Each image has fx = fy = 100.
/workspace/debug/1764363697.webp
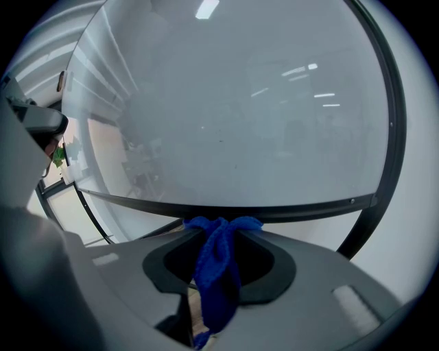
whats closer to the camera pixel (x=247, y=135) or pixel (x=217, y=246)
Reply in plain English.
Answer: pixel (x=247, y=135)
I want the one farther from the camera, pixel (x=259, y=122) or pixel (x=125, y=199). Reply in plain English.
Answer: That would be pixel (x=125, y=199).
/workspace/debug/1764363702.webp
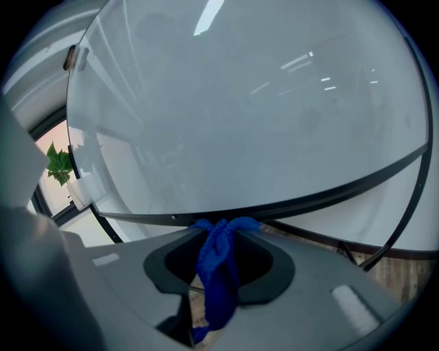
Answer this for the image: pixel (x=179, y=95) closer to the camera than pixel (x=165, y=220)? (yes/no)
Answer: yes
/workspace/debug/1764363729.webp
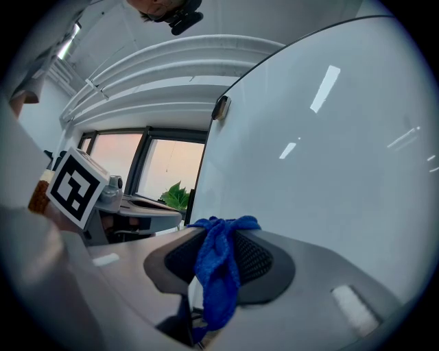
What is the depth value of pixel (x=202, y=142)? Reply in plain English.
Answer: 104.2 cm or so.
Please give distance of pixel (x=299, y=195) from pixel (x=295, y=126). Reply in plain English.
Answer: roughly 12.0 cm
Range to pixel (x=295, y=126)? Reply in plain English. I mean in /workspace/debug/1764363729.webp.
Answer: I'd estimate 15.1 cm.
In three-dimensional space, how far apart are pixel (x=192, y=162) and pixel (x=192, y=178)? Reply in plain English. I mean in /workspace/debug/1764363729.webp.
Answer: Close to 17.6 cm.
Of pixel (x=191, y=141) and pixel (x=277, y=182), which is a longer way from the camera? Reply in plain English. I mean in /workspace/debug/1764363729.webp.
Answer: Pixel (x=191, y=141) lies farther out.
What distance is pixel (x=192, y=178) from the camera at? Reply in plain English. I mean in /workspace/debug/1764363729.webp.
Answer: That's 100.1 cm.
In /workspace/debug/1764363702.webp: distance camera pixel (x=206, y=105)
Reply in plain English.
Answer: I'd estimate 6.4 cm.
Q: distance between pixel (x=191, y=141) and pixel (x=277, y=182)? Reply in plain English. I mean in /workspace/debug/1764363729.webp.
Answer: It's about 104.4 cm.
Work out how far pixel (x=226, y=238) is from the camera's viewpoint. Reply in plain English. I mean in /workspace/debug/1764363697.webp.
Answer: Pixel (x=226, y=238) sits about 8.9 cm away.
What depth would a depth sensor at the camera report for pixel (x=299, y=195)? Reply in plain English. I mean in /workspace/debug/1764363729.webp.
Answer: Looks like 12.7 cm.
